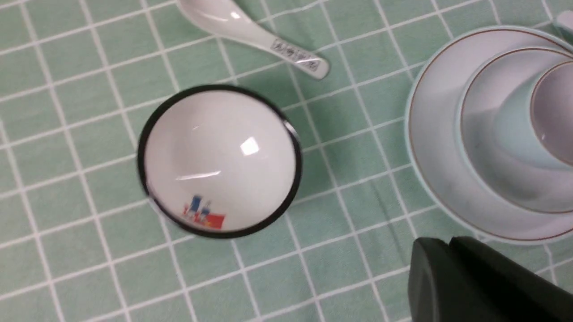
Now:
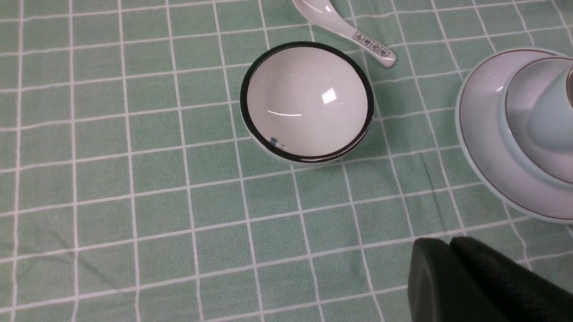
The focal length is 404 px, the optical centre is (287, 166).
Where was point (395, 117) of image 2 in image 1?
[336, 140]
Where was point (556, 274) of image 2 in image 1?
hidden
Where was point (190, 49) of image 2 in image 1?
[79, 92]
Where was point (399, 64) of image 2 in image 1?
[334, 71]
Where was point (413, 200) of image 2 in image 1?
[367, 236]
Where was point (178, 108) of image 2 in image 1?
[79, 172]
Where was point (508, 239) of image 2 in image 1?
hidden
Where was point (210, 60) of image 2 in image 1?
[104, 104]
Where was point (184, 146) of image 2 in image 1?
[96, 216]
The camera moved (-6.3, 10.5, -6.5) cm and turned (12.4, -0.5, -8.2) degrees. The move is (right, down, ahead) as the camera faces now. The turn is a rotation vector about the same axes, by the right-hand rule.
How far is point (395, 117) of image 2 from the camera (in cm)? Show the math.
In image 1: (336, 140)
Lens distortion: small
With the camera's turn undone = (336, 140) rotated by (-12.4, 0.5, 8.2) degrees = (337, 235)
Disparity in y = 235 − 117 = 118 px
Pixels from centre = 235 − 166 = 69 px
Depth = (focal length × move down − pixels from centre × move ahead) / disparity = (404 × 10.5 − 69 × (-6.5)) / 118 = (4242 − (-448.5)) / 118 = 4690.5 / 118 = 39.8 cm
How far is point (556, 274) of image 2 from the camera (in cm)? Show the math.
In image 1: hidden, so can't triangulate
Estimated depth ≈ 36.3 cm
